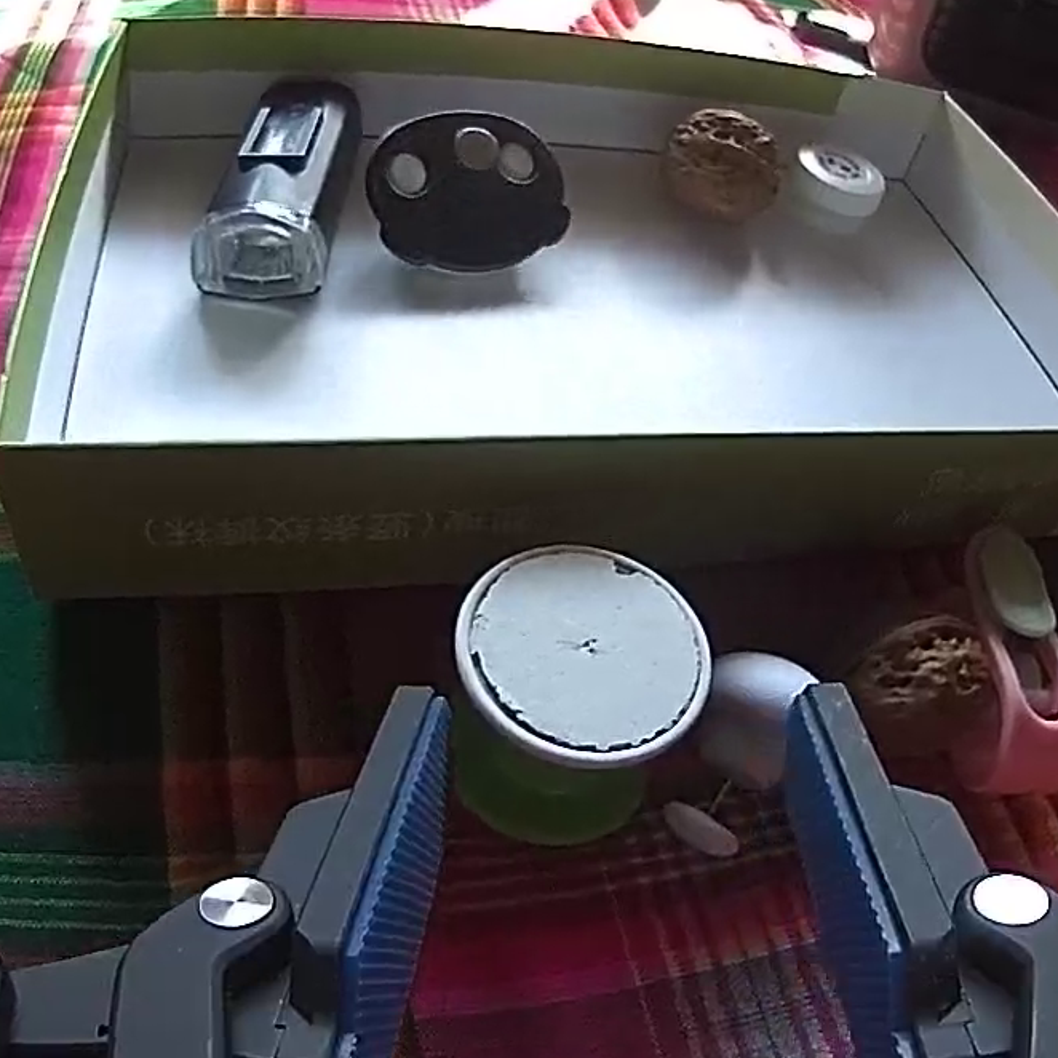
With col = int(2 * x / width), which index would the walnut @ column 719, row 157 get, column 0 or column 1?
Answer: Column 1.
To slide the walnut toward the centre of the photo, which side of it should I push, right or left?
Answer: Right.
